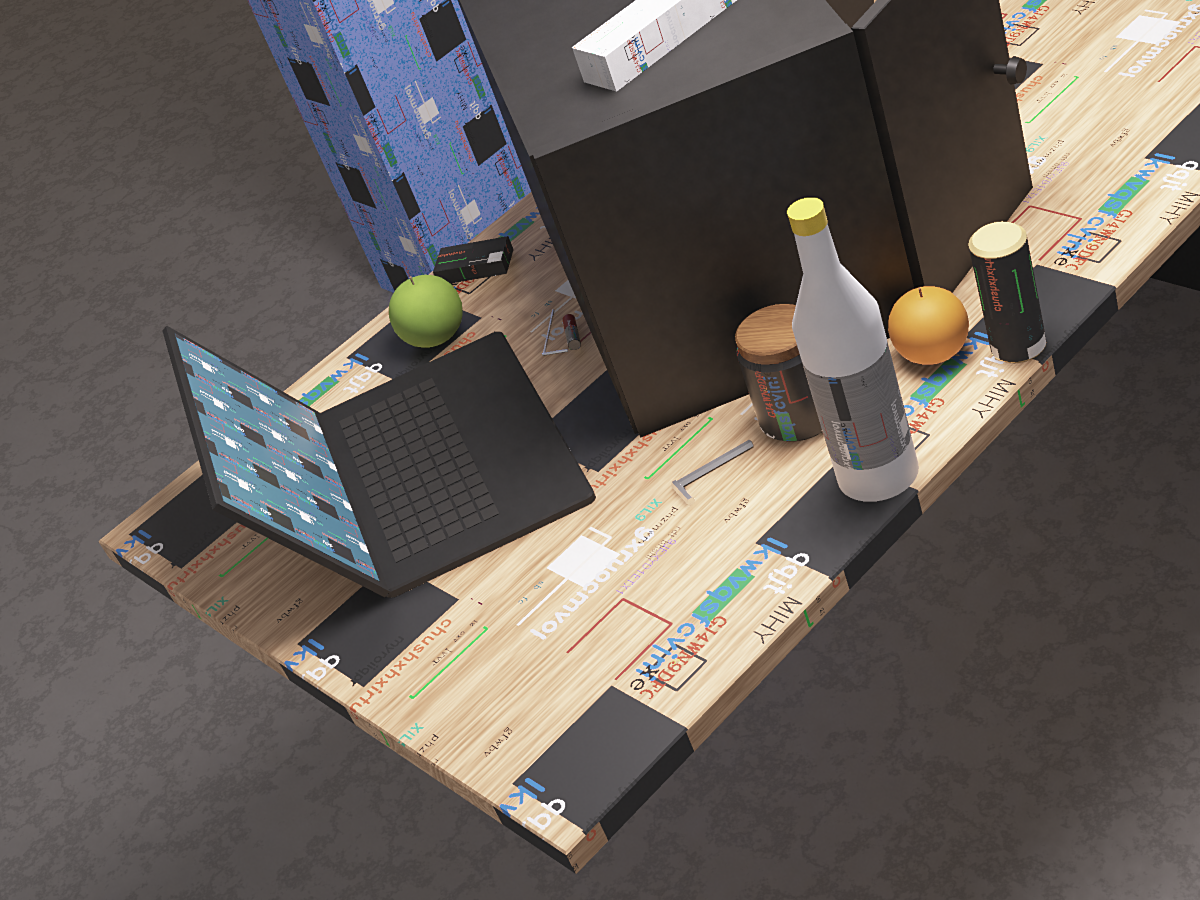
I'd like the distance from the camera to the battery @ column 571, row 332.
About 2.00 m
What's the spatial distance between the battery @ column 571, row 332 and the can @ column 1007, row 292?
About 0.50 m
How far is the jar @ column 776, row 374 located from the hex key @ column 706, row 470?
About 0.12 m
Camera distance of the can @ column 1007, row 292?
About 1.71 m
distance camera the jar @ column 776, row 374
About 1.72 m
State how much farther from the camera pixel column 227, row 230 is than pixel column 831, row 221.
About 2.06 m
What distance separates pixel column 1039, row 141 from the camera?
About 2.03 m
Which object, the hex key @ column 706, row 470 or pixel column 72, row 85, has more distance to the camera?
Pixel column 72, row 85
